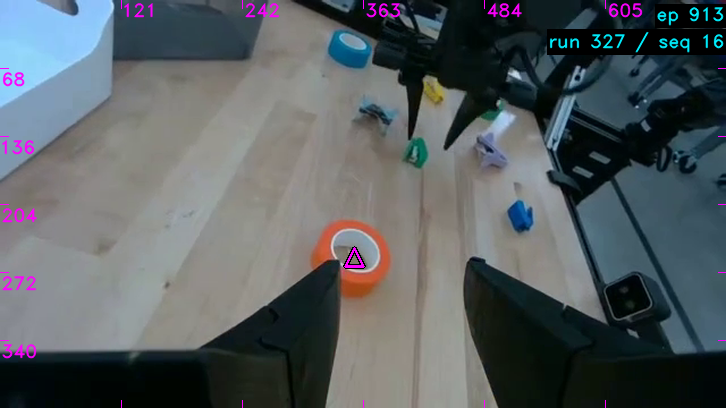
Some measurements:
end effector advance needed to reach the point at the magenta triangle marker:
19.3 cm
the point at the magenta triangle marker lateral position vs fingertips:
Left 2.1 cm
